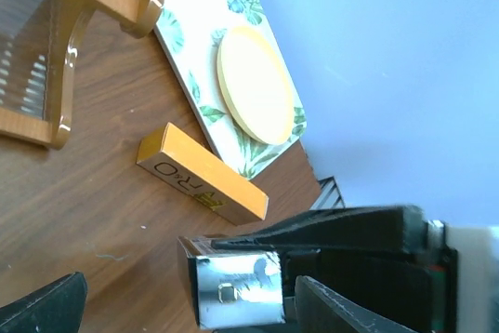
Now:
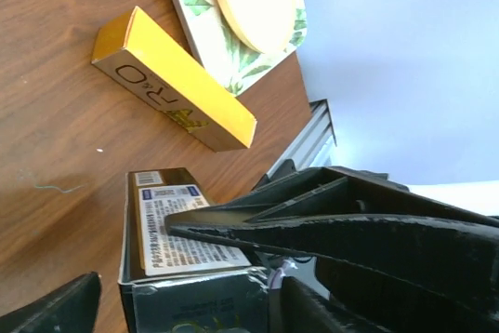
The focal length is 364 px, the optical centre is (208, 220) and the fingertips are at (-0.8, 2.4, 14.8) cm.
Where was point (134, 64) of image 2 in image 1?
[168, 161]
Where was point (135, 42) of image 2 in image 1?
[168, 146]
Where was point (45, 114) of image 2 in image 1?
[104, 202]
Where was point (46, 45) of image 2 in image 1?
[105, 153]
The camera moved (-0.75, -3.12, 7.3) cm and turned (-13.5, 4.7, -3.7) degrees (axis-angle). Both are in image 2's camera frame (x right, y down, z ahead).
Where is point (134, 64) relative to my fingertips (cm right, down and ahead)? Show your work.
Same point in image 1: (168, 161)
Lens distortion: small
Without the rotation = (168, 161) rotated by (13.5, -4.7, 3.7) degrees = (141, 63)
Parallax in x = 141 - 134 = 7 px, too small to triangulate
Depth by eye ≈ 29.9 cm
Right of the camera = (x - centre x) * depth / focal length = (134 - 208) * 29.9 / 364 = -6.1 cm
Down from the camera = (y - centre y) * depth / focal length = (64 - 220) * 29.9 / 364 = -12.8 cm
From the fingertips = (right, down, depth) - fingertips = (-6.1, -12.8, 29.9) - (-0.8, 2.4, 14.8) = (-5.3, -15.2, 15.1) cm
Between the fingers? no
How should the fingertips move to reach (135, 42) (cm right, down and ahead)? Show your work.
Same point in image 1: (168, 146)
Lens distortion: small
Without the rotation = (168, 146) rotated by (13.5, -4.7, 3.7) degrees = (141, 45)
Parallax in x = 141 - 135 = 6 px, too small to triangulate
Depth by eye ≈ 28.7 cm
Right of the camera ≈ -5.9 cm
Down from the camera ≈ -14.2 cm
From the fingertips = (right, down, depth) - fingertips = (-5.9, -14.2, 28.7) - (-0.8, 2.4, 14.8) = (-5.1, -16.6, 13.9) cm
Between the fingers? no
